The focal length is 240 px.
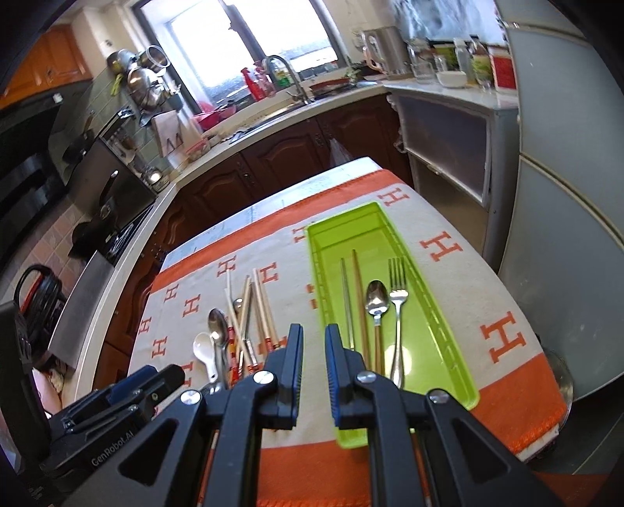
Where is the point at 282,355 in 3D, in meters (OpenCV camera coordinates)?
(-0.013, 0.038, 0.100)

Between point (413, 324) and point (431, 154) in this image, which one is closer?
point (413, 324)

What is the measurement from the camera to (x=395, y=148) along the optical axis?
3.353 feet

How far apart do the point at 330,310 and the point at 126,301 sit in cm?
60.5

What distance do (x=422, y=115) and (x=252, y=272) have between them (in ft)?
2.73

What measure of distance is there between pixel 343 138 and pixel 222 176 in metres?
0.58

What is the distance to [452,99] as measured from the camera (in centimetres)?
46.4

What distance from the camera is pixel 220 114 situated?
1.23 metres

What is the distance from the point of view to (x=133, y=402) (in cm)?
9.5

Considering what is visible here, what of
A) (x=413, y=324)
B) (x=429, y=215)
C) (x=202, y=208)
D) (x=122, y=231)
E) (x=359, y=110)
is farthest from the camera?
(x=202, y=208)

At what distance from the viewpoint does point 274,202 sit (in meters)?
0.57

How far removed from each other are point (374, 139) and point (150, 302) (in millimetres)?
1106

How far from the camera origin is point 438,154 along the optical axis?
0.73 metres

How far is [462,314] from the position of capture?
0.735ft

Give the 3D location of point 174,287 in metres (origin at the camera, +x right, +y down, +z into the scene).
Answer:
(-0.330, 0.045, 0.503)

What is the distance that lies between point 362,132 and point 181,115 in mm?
1094

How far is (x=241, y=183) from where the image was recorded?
103.3 centimetres

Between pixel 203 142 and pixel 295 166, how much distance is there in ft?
2.02

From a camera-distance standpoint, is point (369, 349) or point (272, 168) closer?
point (369, 349)

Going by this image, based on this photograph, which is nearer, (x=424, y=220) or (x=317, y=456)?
(x=317, y=456)

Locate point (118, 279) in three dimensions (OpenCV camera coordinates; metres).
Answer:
(-0.544, 0.029, 0.506)

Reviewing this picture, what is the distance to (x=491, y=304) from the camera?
21.4 centimetres

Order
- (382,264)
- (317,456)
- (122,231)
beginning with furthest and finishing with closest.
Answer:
(122,231) > (382,264) > (317,456)
